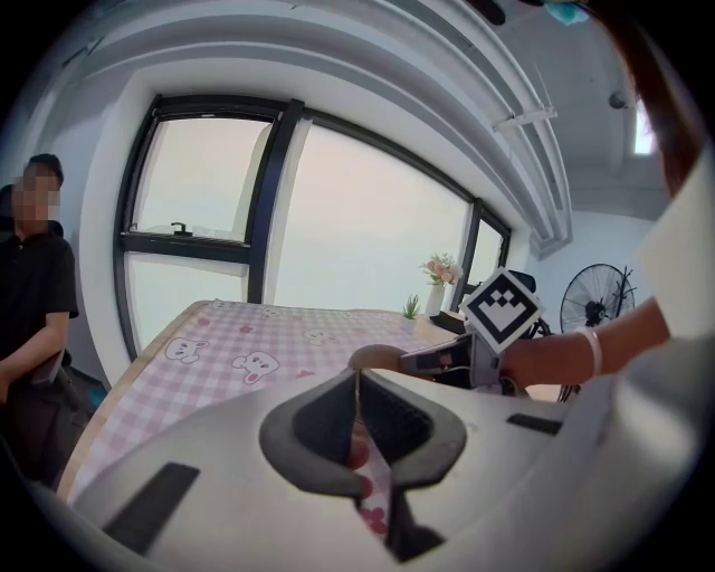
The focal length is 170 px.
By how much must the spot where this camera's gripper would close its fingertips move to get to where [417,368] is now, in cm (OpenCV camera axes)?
(7.3, 5.9, 10.0)

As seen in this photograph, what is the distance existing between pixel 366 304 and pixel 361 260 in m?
0.32

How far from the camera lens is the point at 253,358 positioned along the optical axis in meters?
0.30

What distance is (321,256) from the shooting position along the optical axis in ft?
3.31

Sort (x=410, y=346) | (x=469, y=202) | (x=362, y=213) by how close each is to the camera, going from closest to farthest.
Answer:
(x=410, y=346)
(x=362, y=213)
(x=469, y=202)

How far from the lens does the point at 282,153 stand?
68.8 centimetres

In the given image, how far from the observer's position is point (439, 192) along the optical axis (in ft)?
4.02

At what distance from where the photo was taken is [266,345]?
1.150ft

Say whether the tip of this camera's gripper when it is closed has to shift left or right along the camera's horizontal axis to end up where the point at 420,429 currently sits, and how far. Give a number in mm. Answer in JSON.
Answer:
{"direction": "right", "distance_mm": 18}

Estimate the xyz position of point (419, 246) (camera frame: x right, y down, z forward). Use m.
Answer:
(0.488, -0.314, 1.273)

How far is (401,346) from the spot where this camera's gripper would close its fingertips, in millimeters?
414

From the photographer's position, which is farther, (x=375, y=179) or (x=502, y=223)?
(x=502, y=223)

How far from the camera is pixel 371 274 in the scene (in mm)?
1167

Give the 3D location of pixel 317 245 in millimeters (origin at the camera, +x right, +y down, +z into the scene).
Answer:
(-241, -246, 986)

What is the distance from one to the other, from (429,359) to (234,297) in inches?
40.19

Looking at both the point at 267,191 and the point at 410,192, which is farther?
the point at 410,192

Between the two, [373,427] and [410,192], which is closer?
[373,427]

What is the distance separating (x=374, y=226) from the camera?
1.09 metres

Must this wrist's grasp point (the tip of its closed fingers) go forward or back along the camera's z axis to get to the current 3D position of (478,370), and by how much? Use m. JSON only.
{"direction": "forward", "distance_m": 0.038}

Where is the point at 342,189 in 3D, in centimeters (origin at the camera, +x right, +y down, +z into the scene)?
(-9.5, -59.4, 95.2)

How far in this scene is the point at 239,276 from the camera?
2.692 feet

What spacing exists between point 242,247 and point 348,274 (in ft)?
2.10

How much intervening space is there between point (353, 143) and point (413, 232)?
75.7 cm

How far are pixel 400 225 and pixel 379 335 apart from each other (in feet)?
2.96

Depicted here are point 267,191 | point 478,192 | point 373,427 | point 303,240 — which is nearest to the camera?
point 373,427

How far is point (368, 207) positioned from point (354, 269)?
0.42m

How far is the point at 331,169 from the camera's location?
89.5cm
